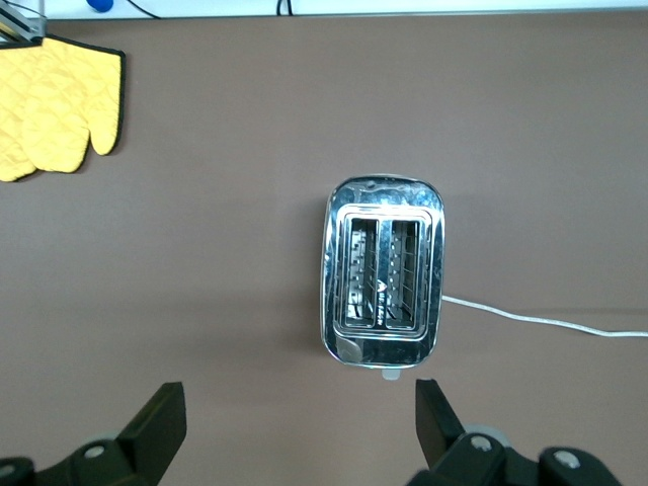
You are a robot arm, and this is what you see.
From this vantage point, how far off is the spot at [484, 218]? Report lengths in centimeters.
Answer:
67.1
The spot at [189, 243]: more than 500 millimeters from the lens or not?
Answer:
yes
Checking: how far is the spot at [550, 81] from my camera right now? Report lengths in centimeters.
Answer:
66.3
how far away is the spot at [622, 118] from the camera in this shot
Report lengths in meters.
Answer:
0.660
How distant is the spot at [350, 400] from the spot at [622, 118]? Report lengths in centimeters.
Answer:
67.0
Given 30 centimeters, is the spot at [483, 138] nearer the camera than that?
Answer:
no
